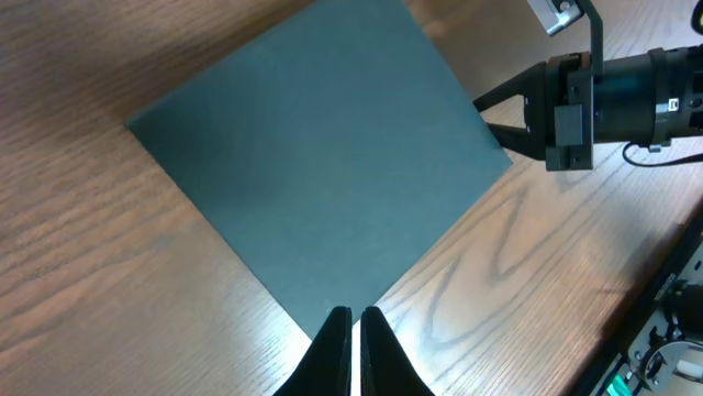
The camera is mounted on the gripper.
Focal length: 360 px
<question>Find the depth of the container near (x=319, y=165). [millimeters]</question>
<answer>229</answer>
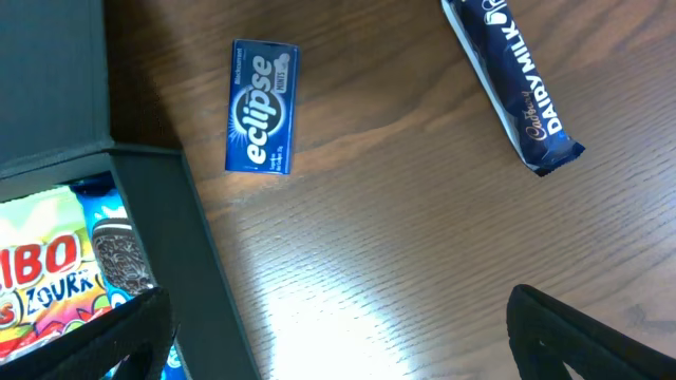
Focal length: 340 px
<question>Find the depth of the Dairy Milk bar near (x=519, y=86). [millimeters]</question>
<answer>210</answer>
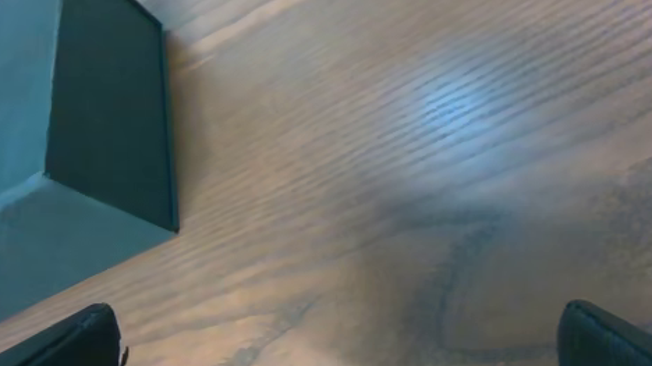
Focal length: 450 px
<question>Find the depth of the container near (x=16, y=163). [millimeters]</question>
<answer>196</answer>
